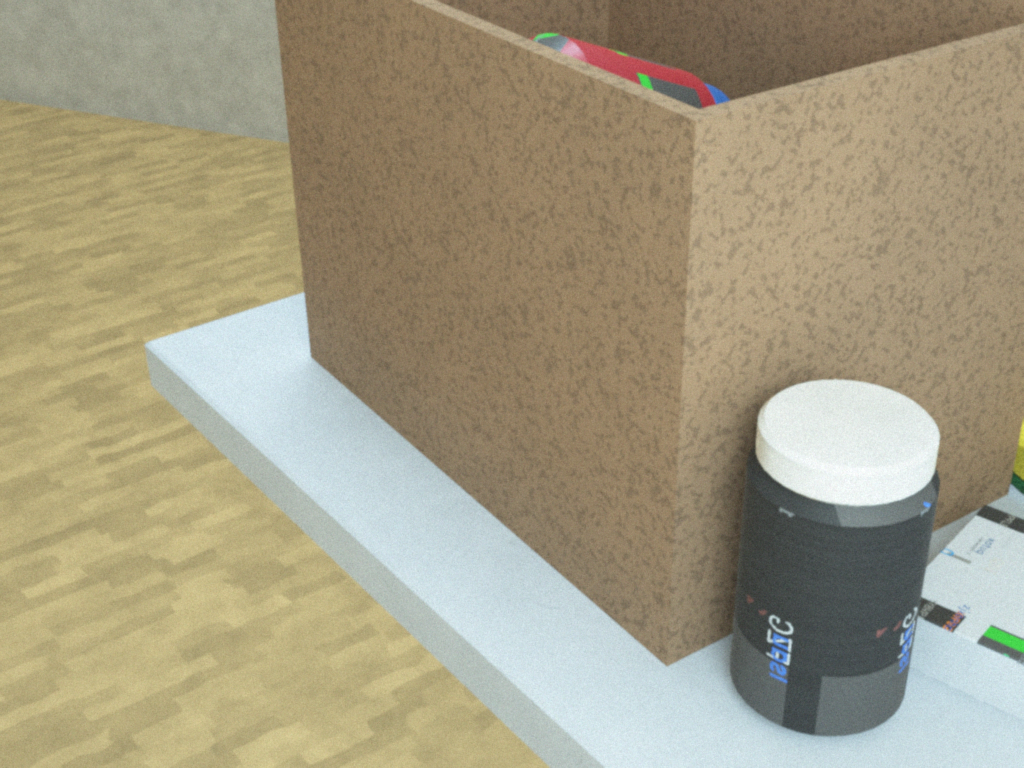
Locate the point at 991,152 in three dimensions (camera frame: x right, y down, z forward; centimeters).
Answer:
(17.8, -8.6, 52.1)

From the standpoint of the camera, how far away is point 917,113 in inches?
19.18

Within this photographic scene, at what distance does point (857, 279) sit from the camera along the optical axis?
50.7 centimetres

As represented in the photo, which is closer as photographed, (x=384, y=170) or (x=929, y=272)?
(x=929, y=272)

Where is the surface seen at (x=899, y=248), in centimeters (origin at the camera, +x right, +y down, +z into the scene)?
(14.2, -5.0, 51.3)

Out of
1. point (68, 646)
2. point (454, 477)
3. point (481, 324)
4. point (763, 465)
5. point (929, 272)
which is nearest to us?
point (763, 465)

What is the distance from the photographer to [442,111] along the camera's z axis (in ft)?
1.83

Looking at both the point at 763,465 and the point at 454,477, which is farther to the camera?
the point at 454,477

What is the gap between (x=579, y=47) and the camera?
0.58 meters

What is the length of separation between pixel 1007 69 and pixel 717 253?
0.459ft

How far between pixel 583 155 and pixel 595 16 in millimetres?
301

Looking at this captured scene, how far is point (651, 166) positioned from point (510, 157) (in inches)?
3.36

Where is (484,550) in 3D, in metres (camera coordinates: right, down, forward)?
(-0.012, 0.072, 0.605)

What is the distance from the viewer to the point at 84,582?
2061mm

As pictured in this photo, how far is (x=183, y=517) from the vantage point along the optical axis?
2.20 metres

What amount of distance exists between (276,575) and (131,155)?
1826 mm

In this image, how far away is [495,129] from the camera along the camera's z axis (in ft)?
1.73

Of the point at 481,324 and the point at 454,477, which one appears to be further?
the point at 454,477

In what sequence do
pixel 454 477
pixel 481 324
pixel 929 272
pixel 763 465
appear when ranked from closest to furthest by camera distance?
pixel 763 465 → pixel 929 272 → pixel 481 324 → pixel 454 477

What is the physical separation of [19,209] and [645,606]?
9.903ft

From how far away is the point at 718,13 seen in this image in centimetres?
69.0

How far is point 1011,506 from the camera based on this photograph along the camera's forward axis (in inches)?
24.70

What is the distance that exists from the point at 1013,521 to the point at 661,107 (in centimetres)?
25.2
